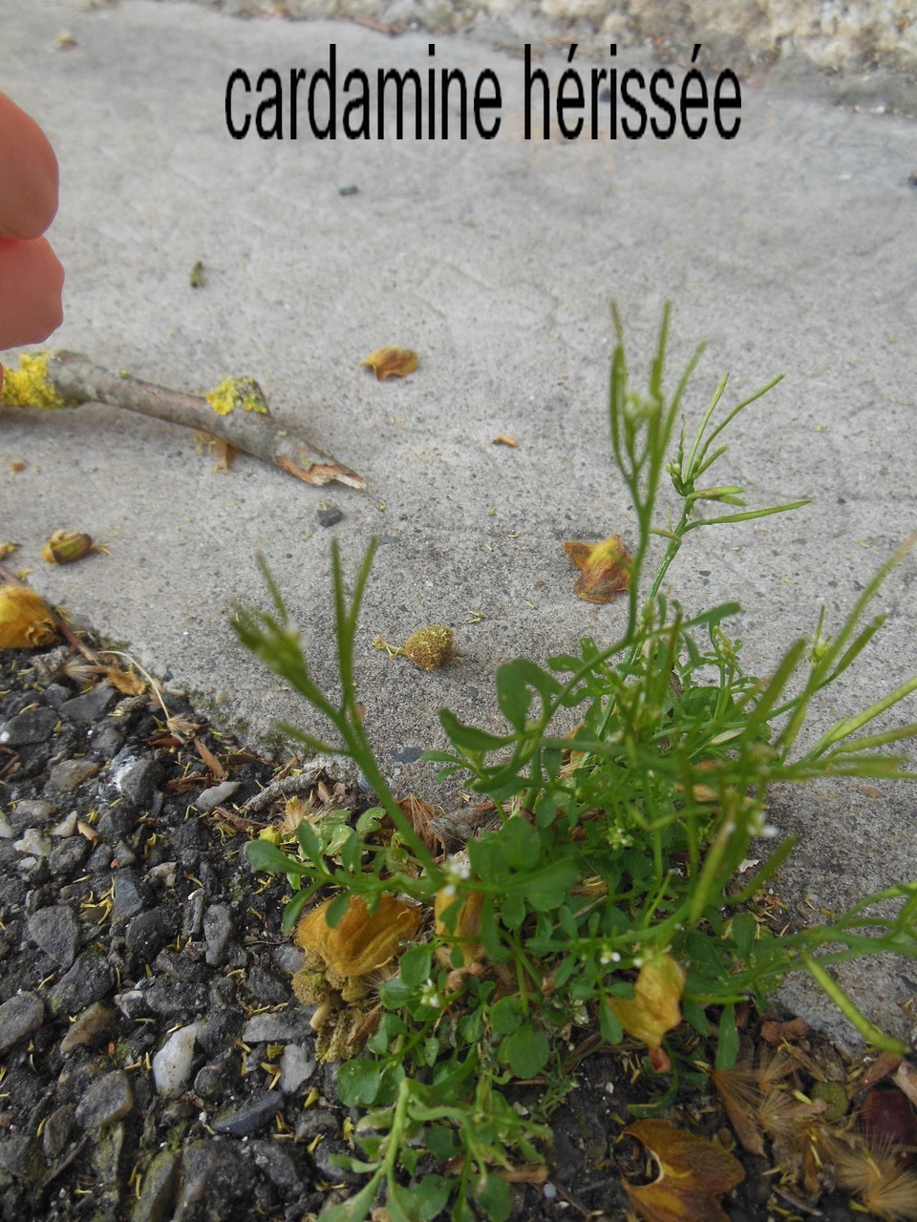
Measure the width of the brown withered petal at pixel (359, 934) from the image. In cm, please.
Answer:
1cm.
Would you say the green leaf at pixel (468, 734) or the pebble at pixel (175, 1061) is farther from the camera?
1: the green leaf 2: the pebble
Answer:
2
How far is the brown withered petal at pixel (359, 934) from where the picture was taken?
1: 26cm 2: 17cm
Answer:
2
